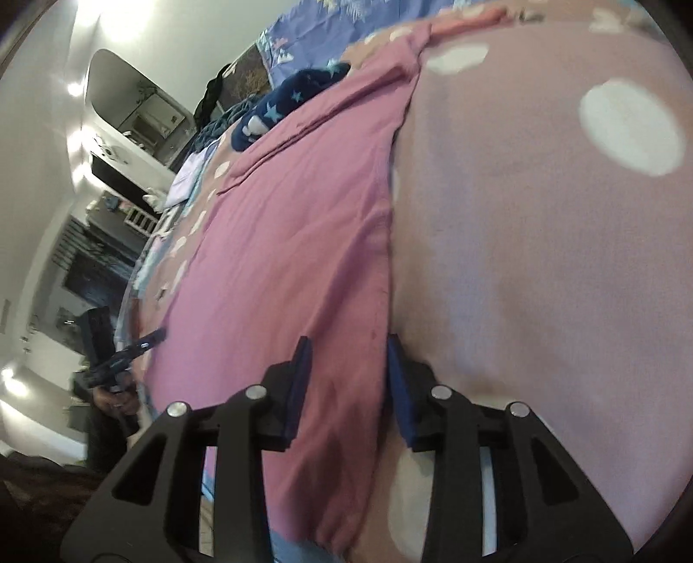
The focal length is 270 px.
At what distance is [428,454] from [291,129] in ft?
1.44

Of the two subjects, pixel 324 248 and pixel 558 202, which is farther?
pixel 324 248

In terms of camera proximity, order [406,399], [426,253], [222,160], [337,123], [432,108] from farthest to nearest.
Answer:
[222,160] → [337,123] → [432,108] → [426,253] → [406,399]

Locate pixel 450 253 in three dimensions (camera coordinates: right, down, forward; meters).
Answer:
(0.045, -0.009, 0.109)

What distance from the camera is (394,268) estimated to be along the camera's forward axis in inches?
5.10

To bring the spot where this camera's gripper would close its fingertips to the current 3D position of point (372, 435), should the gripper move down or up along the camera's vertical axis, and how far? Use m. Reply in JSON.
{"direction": "down", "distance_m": 0.031}

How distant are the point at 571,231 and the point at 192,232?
0.66 m

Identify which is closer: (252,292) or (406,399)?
(406,399)

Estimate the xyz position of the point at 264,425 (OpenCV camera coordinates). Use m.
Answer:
(-0.025, 0.045, 0.068)

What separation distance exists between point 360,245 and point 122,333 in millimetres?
934

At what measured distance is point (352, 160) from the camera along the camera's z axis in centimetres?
19.7

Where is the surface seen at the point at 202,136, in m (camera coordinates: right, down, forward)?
(-0.785, -0.748, 1.143)

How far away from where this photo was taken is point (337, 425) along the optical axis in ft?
0.35

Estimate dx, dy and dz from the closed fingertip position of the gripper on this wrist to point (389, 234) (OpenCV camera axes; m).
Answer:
(0.021, -0.058, 0.010)

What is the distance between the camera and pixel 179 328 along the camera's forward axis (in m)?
0.29

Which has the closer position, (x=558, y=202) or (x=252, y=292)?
(x=558, y=202)

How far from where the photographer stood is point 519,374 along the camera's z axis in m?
0.07

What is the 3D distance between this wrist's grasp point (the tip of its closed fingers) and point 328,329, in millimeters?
15

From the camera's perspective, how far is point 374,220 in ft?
0.49

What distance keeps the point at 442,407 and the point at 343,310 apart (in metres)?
0.08

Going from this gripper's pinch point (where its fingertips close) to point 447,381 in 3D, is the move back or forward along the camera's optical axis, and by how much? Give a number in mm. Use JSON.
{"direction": "back", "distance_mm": 40}

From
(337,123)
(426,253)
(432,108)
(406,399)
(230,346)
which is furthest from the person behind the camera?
(337,123)

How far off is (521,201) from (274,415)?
128 mm

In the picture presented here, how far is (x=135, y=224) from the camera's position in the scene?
10.985 feet

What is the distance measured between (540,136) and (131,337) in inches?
36.37

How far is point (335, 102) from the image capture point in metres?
0.32

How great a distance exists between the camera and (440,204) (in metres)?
0.12
